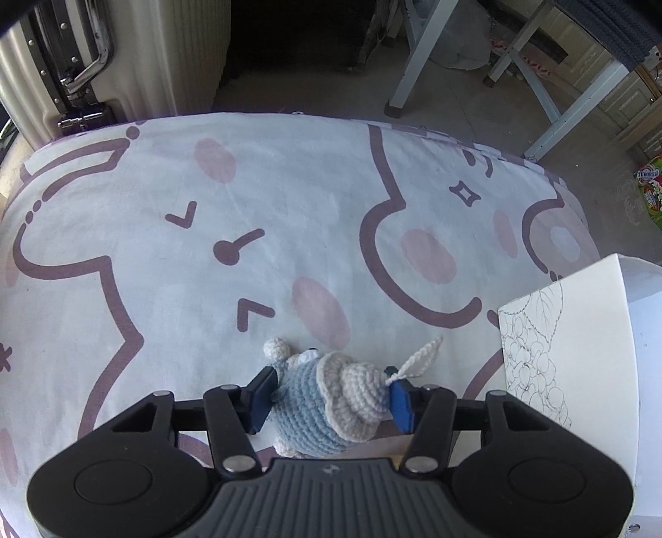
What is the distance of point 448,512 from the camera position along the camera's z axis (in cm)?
4.4

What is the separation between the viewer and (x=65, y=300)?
165mm

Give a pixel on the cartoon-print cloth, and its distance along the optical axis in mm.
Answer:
(248, 248), 200 mm

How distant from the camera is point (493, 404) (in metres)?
0.084

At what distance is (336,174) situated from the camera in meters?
0.228

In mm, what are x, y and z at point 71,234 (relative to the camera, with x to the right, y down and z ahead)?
(-205, -53, 176)

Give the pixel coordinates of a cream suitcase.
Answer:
(104, 62)

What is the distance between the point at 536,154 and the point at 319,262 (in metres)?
0.636

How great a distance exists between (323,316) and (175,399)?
4.25 inches

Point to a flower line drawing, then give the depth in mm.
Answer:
(534, 362), 182 mm

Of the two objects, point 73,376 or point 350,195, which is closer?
point 73,376

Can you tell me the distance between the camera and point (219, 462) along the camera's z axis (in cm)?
6.0

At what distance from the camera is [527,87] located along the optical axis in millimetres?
762

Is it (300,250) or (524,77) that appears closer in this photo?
(300,250)

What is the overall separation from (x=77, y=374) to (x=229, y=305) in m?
0.123

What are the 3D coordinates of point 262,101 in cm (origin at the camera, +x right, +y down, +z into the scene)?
(-12.1, -35.9, 46.1)

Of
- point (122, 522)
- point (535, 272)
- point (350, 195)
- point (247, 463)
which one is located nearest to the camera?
point (122, 522)

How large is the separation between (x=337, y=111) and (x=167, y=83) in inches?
14.07

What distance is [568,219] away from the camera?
11.33 inches

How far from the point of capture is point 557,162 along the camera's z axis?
24.90 inches
